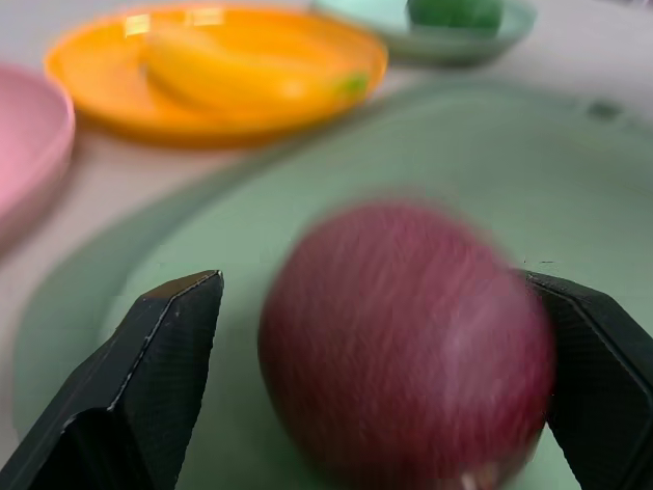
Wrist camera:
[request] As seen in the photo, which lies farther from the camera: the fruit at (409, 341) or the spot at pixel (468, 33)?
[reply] The spot at pixel (468, 33) lies farther out.
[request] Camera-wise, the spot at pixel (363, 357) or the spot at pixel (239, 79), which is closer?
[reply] The spot at pixel (363, 357) is closer to the camera.
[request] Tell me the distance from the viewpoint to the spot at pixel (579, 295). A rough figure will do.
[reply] Maybe 76 mm.
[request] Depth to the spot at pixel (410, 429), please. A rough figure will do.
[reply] 61 mm, roughly.
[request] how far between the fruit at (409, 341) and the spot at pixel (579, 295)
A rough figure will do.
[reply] Looks like 37 mm.
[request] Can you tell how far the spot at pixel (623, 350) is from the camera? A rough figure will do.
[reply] Around 63 mm.
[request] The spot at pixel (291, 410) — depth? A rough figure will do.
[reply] 70 mm from the camera.
